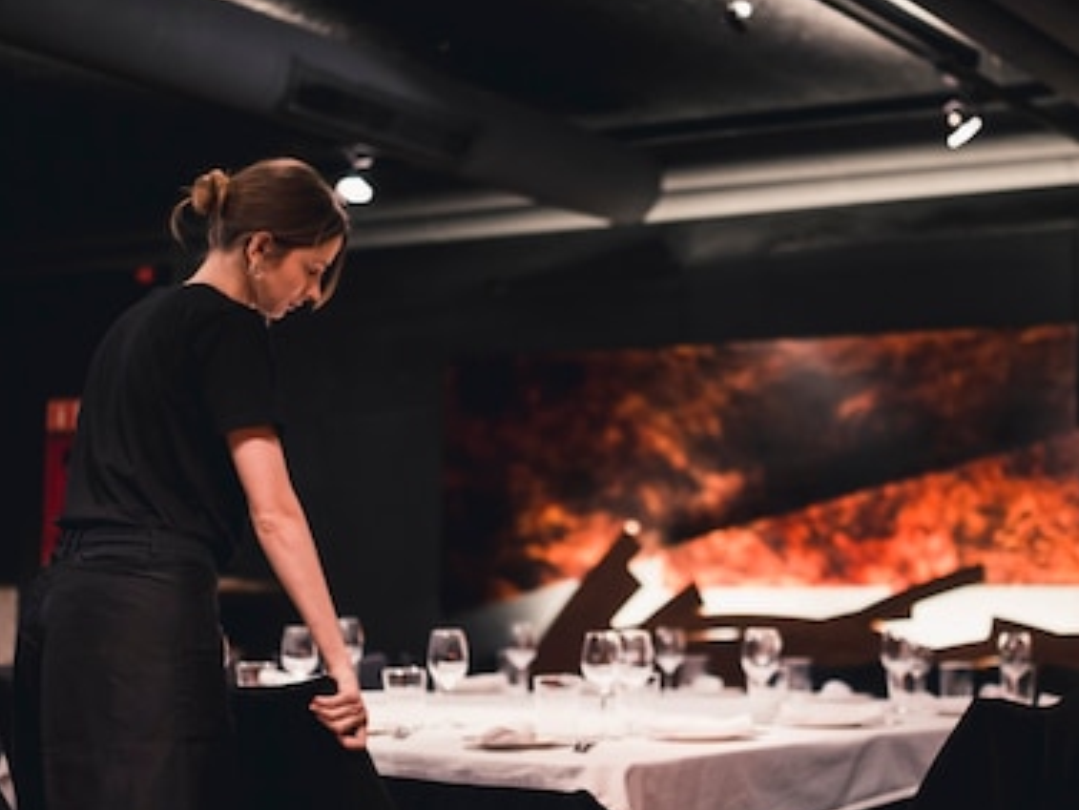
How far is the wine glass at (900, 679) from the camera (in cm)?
434.4
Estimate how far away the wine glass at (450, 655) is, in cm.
390.0
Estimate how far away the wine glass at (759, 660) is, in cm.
412.5
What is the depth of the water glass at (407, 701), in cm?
418.4
